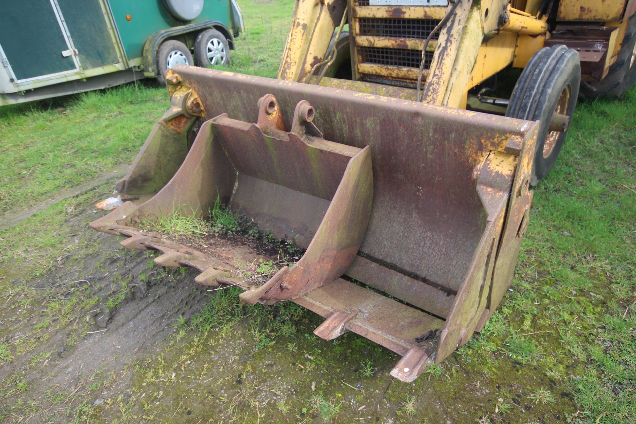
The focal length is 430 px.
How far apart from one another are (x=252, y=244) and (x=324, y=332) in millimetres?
1013

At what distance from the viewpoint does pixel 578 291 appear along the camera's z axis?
2.69m

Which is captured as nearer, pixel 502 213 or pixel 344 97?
pixel 502 213

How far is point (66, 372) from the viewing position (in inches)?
94.3

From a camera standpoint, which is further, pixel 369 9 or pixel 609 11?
pixel 609 11

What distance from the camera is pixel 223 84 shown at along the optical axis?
2771mm

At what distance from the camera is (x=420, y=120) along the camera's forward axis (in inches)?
81.5

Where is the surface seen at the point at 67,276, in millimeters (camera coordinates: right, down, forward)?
(-1822, 466, 3111)

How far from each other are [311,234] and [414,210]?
65 cm

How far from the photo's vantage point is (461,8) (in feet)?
8.03

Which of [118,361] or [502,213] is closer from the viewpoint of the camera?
[502,213]

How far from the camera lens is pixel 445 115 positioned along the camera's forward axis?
198 centimetres

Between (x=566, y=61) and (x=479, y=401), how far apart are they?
2.28m

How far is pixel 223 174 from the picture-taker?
2.99 metres

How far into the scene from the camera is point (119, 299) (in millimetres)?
2832

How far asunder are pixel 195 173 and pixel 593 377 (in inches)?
100

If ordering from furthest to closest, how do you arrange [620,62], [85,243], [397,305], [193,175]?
[620,62]
[85,243]
[193,175]
[397,305]

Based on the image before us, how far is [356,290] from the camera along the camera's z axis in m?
2.38

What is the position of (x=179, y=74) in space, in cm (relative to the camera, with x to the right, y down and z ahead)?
(-98, -97, 302)

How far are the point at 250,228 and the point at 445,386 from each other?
153 centimetres

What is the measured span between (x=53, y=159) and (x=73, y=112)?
5.09ft

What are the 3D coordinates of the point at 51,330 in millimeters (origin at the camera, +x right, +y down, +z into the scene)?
(-1668, 739, 2680)

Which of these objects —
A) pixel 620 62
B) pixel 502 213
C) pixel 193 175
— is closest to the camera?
pixel 502 213
